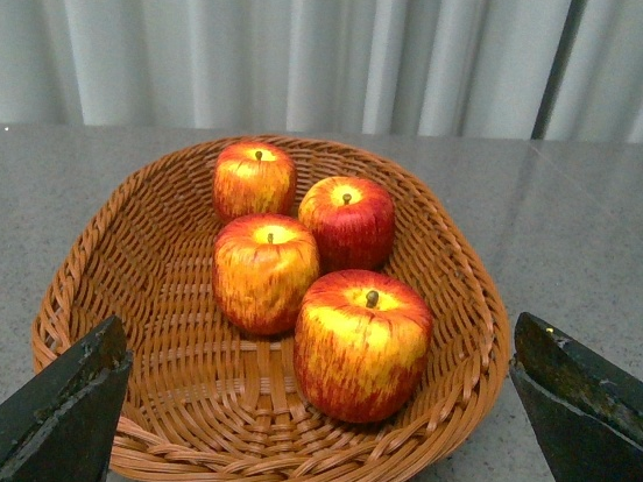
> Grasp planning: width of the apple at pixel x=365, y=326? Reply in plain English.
62 millimeters wide.
